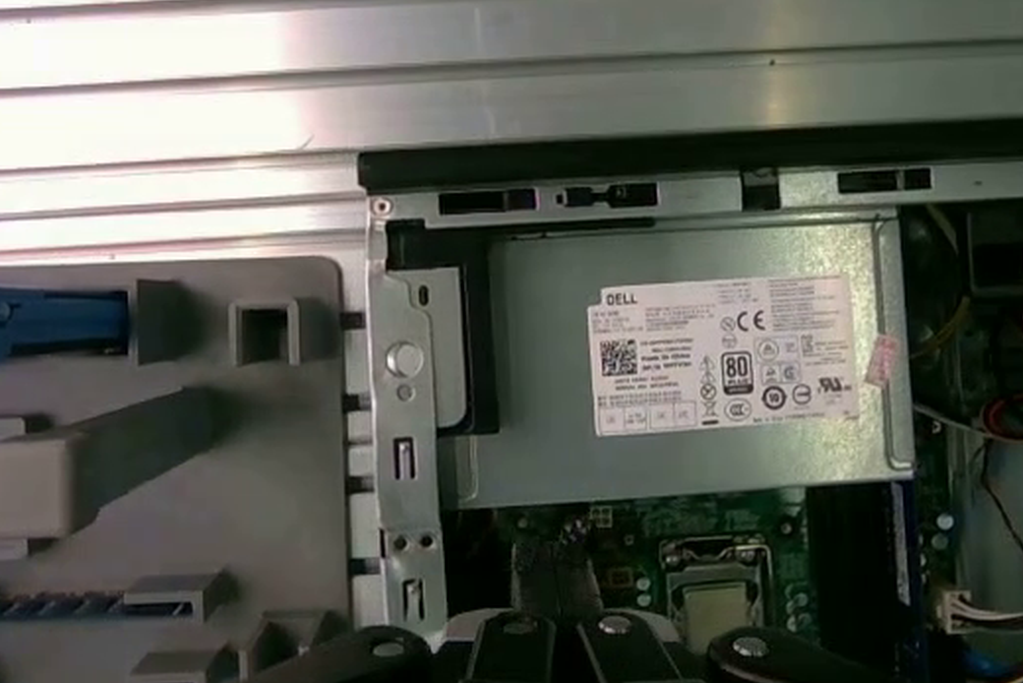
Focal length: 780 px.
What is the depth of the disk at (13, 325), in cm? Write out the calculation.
True size: about 2.3 cm
Edge pixels: (13, 288), (13, 357)
Size in pixels = 357 - 288 = 69 px
Depth = focal length * true size / size in pixels = 780 * 2.3 / 69 = 26.0 cm
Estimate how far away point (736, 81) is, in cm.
38.6
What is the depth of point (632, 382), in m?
0.224
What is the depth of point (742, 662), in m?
0.112
